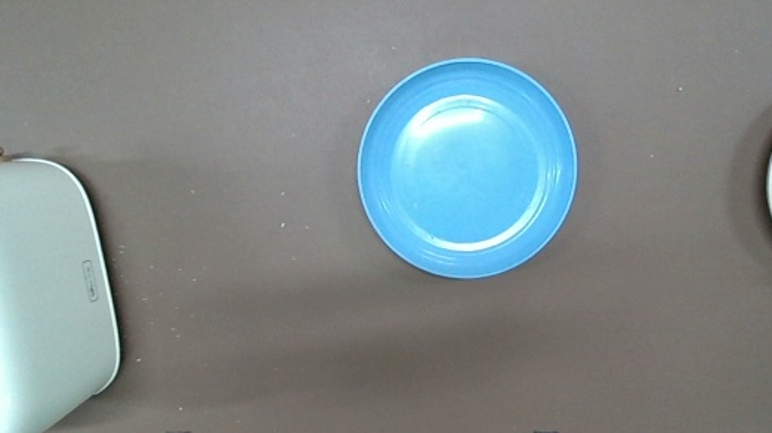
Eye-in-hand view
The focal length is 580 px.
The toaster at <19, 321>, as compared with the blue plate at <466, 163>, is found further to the left in the image.
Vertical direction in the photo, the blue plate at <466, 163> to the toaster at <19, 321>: down.
